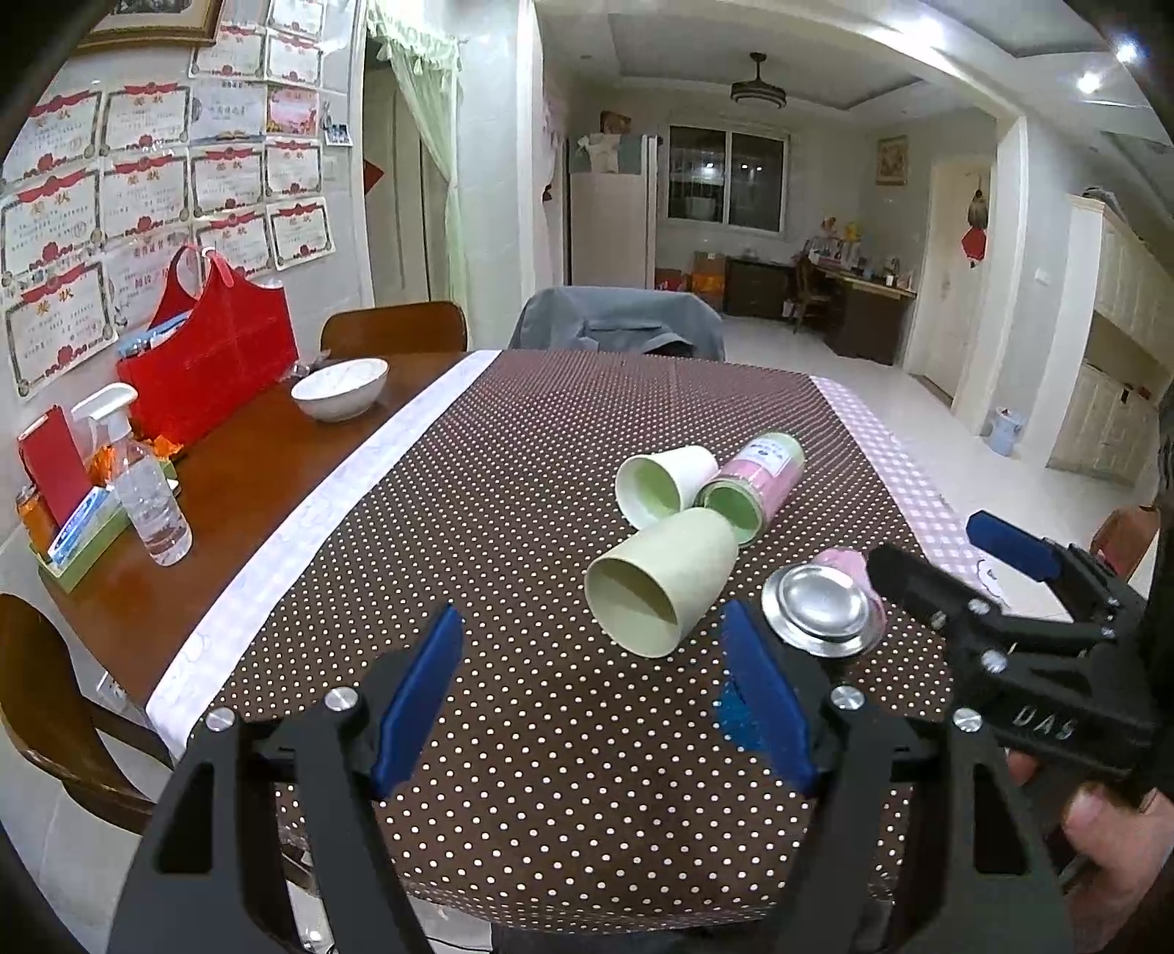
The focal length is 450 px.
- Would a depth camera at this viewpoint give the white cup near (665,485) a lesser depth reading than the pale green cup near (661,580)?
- No.
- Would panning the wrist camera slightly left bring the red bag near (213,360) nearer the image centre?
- Yes.
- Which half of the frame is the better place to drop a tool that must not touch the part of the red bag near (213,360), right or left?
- Right.
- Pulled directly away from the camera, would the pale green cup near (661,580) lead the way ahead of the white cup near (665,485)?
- No.
